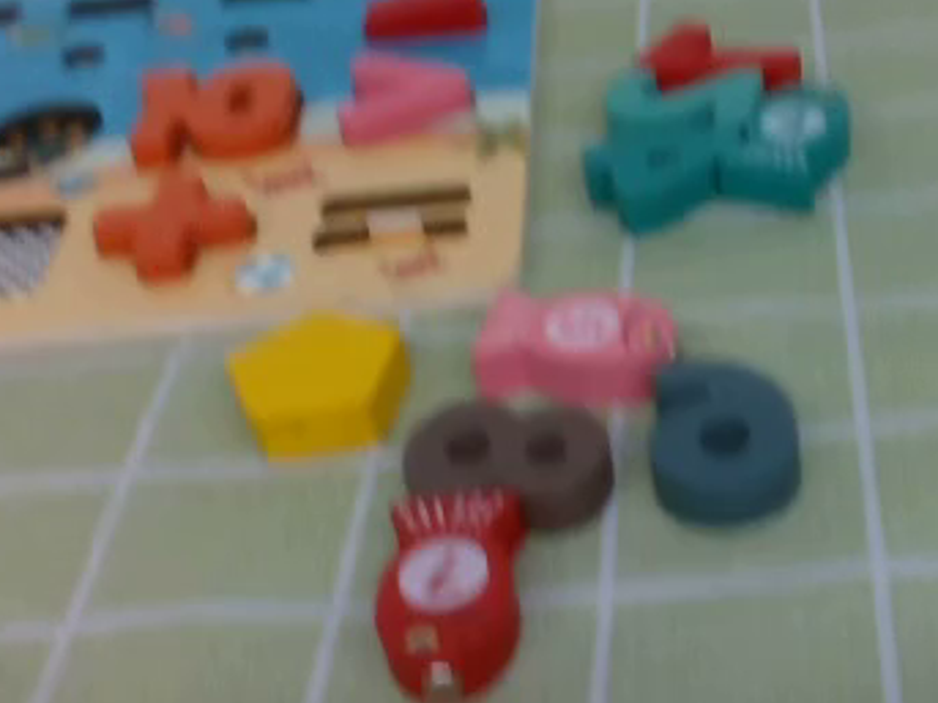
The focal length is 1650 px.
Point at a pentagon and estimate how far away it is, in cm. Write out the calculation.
Pixel: (321, 376)
Edges: (236, 396), (412, 369)
Size in pixels = √((412 - 236)² + (396 - 369)²) = 178 px
Actual size ≈ 3.5 cm
Distance = focal length · actual size / size in pixels = 1650 · 3.5 / 178 = 32.4 cm
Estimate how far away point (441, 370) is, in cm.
33.7
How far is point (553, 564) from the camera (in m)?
0.293
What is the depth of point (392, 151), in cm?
39.8
